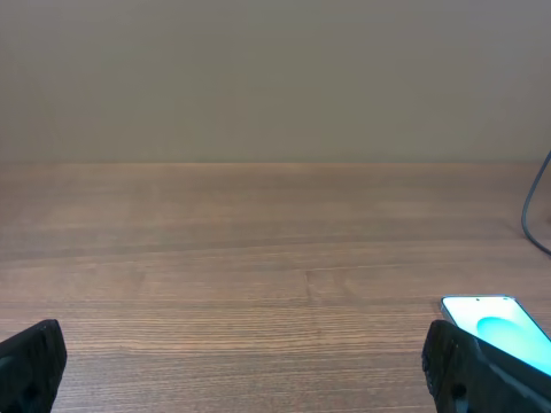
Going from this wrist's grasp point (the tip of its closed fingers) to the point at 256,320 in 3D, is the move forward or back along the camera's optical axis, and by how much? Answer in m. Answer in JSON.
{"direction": "forward", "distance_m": 0.231}

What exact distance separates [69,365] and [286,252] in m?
0.233

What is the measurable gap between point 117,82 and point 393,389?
531mm

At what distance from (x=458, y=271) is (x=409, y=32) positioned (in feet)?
1.175

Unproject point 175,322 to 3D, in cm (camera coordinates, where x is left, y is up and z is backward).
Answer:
(8.8, -10.1, -31.8)

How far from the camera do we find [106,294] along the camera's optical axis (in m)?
0.340

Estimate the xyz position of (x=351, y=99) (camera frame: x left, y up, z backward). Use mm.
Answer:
(-120, 171, -600)

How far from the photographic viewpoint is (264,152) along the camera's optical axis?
63.0 centimetres

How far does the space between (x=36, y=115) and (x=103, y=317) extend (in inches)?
16.04

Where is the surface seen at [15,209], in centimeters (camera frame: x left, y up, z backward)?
(33.9, -0.4, -45.9)

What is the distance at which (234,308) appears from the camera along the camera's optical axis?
1.108 feet

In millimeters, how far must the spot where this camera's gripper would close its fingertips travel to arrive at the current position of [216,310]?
250

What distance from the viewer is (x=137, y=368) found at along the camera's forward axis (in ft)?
0.904

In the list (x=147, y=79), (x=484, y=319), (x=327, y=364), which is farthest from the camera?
(x=147, y=79)

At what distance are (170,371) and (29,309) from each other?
150 mm

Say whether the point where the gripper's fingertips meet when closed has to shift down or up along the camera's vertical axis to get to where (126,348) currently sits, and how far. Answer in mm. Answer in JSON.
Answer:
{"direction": "down", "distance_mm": 80}

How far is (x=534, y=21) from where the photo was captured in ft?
1.870

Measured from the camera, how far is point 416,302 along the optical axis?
361mm

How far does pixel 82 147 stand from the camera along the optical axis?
1.935 ft

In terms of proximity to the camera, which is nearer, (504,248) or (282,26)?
(504,248)

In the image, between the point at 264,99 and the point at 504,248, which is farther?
the point at 264,99

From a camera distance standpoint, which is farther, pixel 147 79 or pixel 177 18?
pixel 147 79

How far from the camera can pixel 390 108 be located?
616 millimetres

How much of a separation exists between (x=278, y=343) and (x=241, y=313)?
0.148 ft

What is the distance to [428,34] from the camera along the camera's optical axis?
56.3 cm

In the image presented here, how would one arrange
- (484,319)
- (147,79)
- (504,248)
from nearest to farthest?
(484,319) < (504,248) < (147,79)

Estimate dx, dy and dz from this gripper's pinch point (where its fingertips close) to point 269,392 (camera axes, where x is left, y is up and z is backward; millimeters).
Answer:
(-3, -101, -172)
